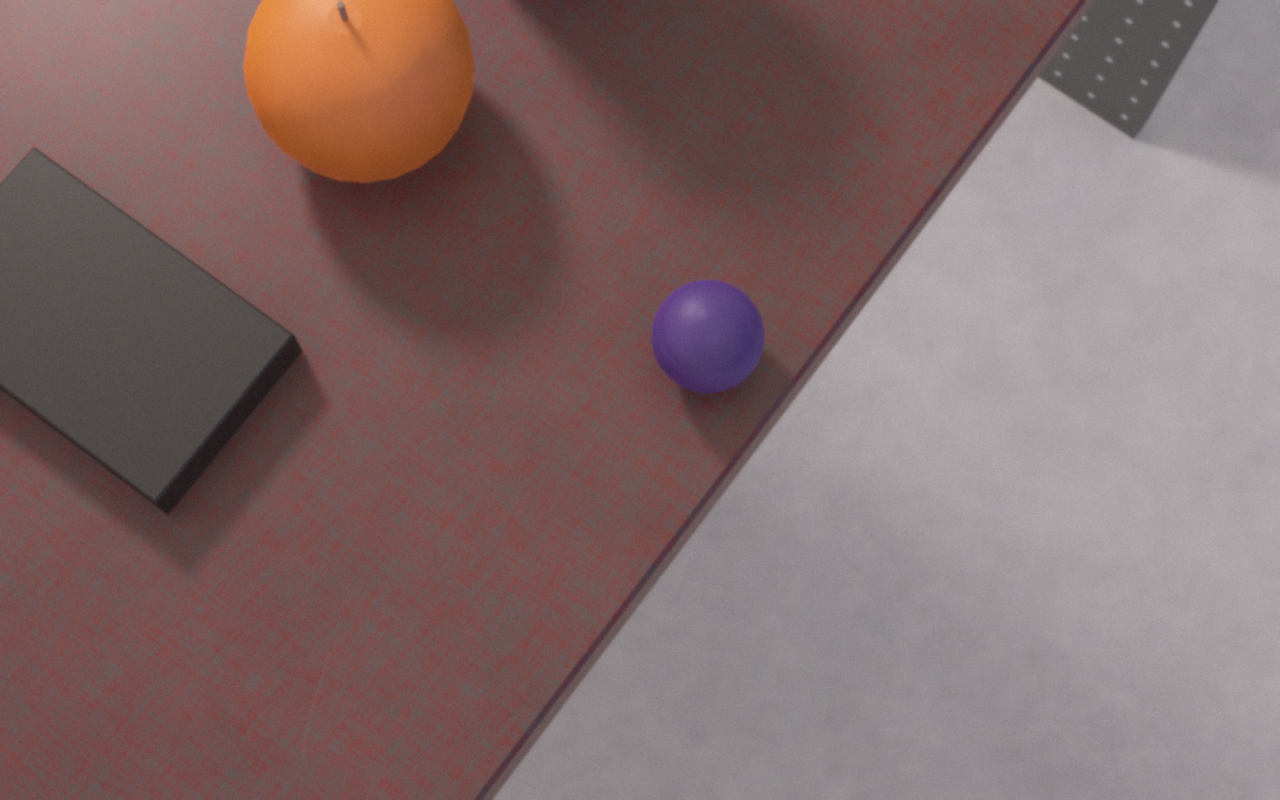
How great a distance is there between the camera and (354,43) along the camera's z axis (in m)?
0.662

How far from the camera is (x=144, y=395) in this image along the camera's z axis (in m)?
0.683

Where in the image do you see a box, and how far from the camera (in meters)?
(124,335), 0.689 meters

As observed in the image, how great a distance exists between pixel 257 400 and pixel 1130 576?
927 millimetres

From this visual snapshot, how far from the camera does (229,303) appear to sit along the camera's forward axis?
0.693m

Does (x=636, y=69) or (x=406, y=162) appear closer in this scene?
(x=406, y=162)

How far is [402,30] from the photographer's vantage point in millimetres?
666

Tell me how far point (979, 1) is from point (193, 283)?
1.028 feet

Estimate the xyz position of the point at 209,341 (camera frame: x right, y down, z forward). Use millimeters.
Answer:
(-151, -21, 689)

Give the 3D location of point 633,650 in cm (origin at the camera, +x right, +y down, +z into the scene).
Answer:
(-0.5, 18.6, 145.0)

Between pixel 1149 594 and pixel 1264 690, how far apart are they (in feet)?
0.351

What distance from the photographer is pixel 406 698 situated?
673mm

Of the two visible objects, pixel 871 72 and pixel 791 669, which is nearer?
pixel 871 72

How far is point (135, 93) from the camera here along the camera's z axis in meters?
0.738

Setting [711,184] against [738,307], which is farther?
[711,184]

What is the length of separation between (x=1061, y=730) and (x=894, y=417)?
0.264 m

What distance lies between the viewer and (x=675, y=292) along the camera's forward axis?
684 millimetres

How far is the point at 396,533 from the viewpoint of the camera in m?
0.690
